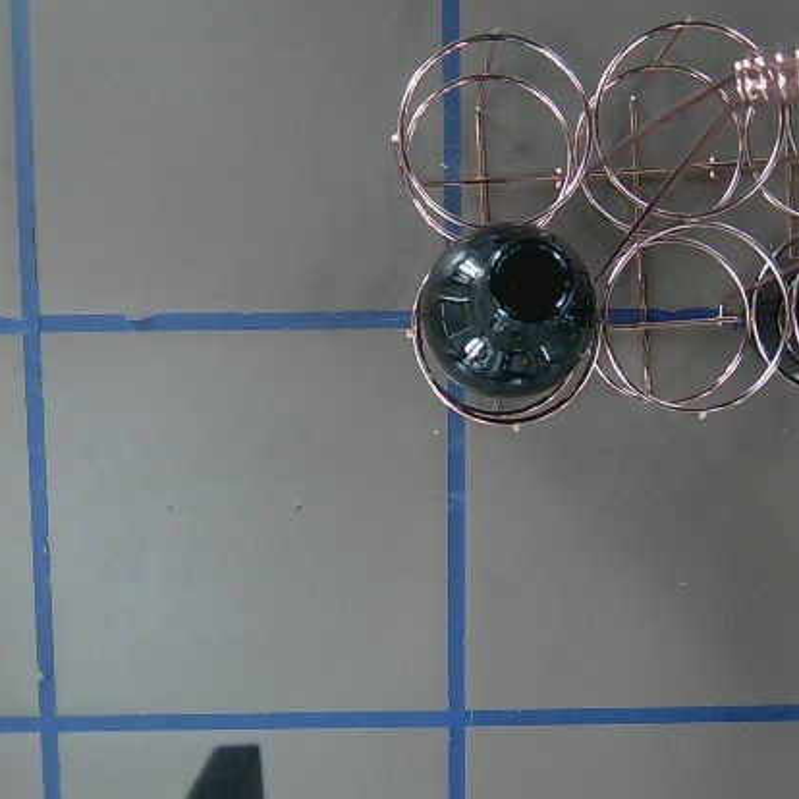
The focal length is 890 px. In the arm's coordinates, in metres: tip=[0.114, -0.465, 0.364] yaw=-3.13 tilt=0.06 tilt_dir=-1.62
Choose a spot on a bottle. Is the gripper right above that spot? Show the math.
Bottle: pixel (508, 298)
Spot straight below the gripper: (484, 506)
Gap right in the image ≈ 0.003 m
Gap up in the image ≈ 0.094 m
Image right, in the arm's axes = (cos(yaw), sin(yaw)) = (cos(-3.13), sin(-3.13)) = (-1.000, -0.012)
Image up, in the arm's axes = (-sin(yaw), cos(yaw)) = (0.012, -1.000)
Move = gap right × image right + gap up × image up = 0.003 × (-1.000, -0.012) + 0.094 × (0.012, -1.000) = (-0.002, -0.094) m
Goal = tip + move = (0.114, -0.465) + (-0.002, -0.094) = (0.112, -0.559) m
Distance to move = √((-0.002)² + (-0.094)²) = 0.094 m
Lined up (within 0.02 m)? 0.094 ≥ 0.02, so no
